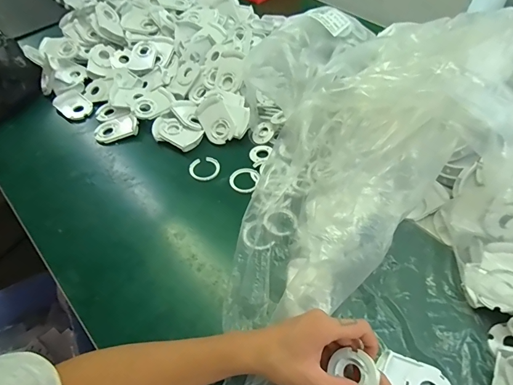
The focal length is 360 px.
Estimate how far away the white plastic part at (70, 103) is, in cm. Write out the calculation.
Endpoints: (60, 94), (87, 117)
Actual span ≈ 7.3 cm
Apparent span = √((87 − 60)² + (117 − 94)²) = 35 px
Distance from the camera = focal length × actual span / apparent span = 360 × 7.3 / 35 = 75.1 cm
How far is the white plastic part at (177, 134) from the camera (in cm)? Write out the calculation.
Endpoints: (153, 122), (199, 143)
Actual span ≈ 9.3 cm
Apparent span = √((199 − 153)² + (143 − 122)²) = 51 px
Distance from the camera = focal length × actual span / apparent span = 360 × 9.3 / 51 = 65.6 cm
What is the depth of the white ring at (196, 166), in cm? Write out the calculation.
Endpoints: (188, 169), (220, 169)
Actual span ≈ 5.5 cm
Apparent span = 220 − 188 = 32 px
Distance from the camera = focal length × actual span / apparent span = 360 × 5.5 / 32 = 61.9 cm
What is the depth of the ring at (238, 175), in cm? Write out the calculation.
Endpoints: (228, 180), (258, 180)
Actual span ≈ 5.1 cm
Apparent span = 258 − 228 = 30 px
Distance from the camera = focal length × actual span / apparent span = 360 × 5.1 / 30 = 61.2 cm
